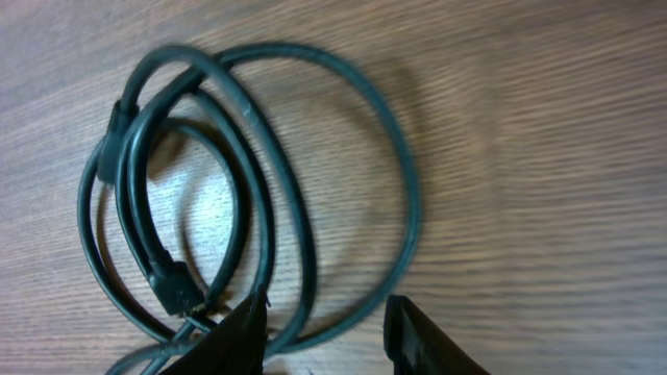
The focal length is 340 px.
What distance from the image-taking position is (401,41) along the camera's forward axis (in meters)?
0.129

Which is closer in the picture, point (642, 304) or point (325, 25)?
point (642, 304)

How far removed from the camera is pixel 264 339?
9.4 cm

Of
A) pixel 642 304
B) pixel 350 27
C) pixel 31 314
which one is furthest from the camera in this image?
pixel 31 314

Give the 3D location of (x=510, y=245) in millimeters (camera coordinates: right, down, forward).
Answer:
(62, 20, 116)

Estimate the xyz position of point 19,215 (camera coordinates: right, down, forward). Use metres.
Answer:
(-0.187, 0.017, 0.201)

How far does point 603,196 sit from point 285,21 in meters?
0.137

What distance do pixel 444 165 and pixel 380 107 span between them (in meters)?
0.032

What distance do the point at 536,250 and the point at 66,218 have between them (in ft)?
0.758

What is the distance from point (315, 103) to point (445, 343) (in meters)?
0.103

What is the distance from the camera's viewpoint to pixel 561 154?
11.2 cm

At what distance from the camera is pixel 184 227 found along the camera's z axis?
6.36 inches

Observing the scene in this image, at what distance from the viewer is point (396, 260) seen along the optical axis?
12.8cm

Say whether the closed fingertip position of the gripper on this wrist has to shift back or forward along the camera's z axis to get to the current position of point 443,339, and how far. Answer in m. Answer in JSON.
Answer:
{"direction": "back", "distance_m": 0.027}

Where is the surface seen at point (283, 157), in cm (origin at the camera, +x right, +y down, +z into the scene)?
(-1.8, -1.2, 13.5)

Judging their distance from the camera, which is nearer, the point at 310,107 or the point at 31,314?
the point at 310,107

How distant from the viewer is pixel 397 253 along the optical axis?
0.129 m

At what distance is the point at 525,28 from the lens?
116mm

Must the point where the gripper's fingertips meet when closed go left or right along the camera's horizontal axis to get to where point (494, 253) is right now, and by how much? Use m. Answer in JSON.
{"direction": "right", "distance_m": 0.058}

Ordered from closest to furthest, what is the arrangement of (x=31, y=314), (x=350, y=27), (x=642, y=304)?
1. (x=642, y=304)
2. (x=350, y=27)
3. (x=31, y=314)

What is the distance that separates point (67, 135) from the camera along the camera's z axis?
0.620 ft

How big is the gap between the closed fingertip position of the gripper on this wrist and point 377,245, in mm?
43

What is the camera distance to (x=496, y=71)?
0.389 feet

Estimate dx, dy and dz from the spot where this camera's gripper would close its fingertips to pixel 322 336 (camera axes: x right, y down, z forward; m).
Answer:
(-0.003, 0.026, 0.042)

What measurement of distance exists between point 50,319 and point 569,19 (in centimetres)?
28.5

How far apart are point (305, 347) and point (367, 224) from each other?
58 mm
